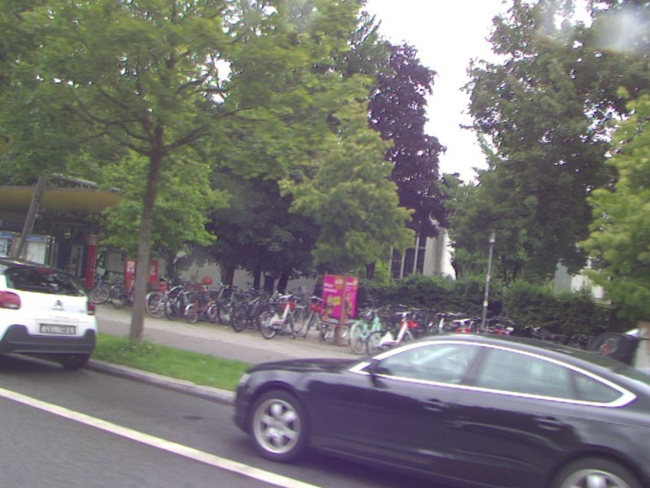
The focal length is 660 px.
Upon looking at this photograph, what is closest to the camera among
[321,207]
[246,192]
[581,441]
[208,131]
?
[581,441]

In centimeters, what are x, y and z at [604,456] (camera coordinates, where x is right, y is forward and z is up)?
(211, 484, -153)

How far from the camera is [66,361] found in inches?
389

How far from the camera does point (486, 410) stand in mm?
5079

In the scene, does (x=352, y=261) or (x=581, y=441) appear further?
(x=352, y=261)

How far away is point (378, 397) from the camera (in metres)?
5.43

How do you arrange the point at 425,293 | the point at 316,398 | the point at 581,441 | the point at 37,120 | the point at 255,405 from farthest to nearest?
1. the point at 425,293
2. the point at 37,120
3. the point at 255,405
4. the point at 316,398
5. the point at 581,441

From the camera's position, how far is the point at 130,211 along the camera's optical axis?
2014 cm

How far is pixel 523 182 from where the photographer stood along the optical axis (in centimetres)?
2111

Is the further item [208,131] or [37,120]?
[37,120]

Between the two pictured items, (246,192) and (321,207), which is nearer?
(321,207)

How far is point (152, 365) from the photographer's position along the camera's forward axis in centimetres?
1023

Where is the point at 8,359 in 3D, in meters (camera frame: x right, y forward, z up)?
(-4.80, 10.03, -1.69)

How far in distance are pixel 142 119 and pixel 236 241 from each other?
18384mm

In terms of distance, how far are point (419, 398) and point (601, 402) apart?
1352 mm

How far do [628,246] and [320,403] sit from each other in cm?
922

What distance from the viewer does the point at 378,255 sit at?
60.1ft

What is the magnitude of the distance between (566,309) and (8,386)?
91.7 feet

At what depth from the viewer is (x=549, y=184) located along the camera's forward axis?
68.7 feet

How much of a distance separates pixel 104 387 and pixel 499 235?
17.9 metres

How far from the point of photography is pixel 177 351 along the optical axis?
11630 millimetres

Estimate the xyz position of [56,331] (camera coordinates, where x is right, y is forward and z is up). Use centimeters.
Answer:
(-370, 914, -116)

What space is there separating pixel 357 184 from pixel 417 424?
1097 cm
